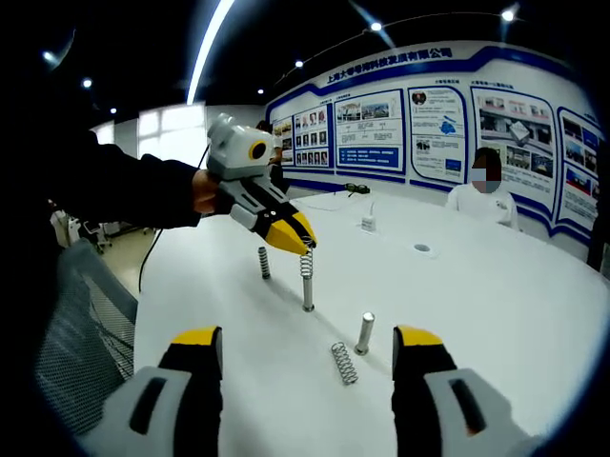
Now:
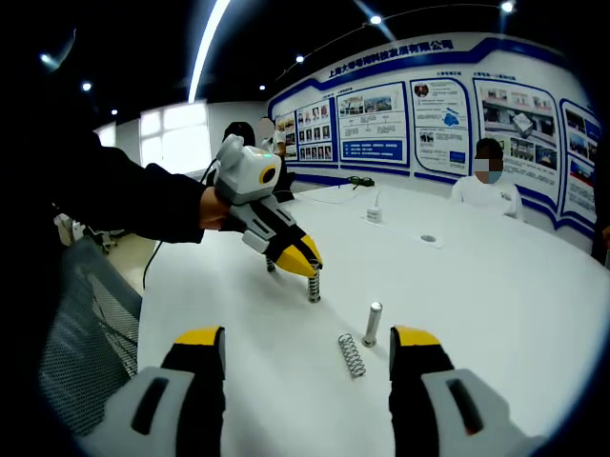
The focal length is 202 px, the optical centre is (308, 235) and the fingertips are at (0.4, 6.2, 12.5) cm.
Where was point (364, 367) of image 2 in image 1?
[356, 375]
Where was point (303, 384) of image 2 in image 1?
[297, 390]
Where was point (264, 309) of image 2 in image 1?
[259, 315]
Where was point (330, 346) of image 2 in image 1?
[322, 354]
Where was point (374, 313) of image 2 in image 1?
[366, 323]
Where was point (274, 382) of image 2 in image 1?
[268, 388]
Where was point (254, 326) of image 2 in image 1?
[249, 332]
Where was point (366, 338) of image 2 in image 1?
[358, 346]
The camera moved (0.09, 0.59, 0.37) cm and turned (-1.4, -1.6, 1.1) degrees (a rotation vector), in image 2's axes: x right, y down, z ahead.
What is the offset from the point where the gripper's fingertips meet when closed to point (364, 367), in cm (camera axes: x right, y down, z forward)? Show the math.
Match in image 1: (356, 375)
Lens distortion: too large to triangulate
Estimated depth ≈ 16.4 cm
Right of the camera ≈ 5.5 cm
Down from the camera ≈ 13.2 cm
From the fingertips = (right, down, depth) − fingertips = (5.5, 13.2, 16.4) − (0.4, 6.2, 12.5) = (5.1, 7.0, 3.9) cm
Would closing now pinch that exact spot? no
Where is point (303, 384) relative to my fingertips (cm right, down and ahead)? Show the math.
Match in image 1: (297, 390)
Lens distortion: too large to triangulate
Estimated depth ≈ 15.3 cm
Right of the camera ≈ -0.5 cm
Down from the camera ≈ 14.1 cm
From the fingertips = (right, down, depth) − fingertips = (-0.5, 14.1, 15.3) − (0.4, 6.2, 12.5) = (-0.9, 7.9, 2.8) cm
Would closing now pinch that exact spot? no
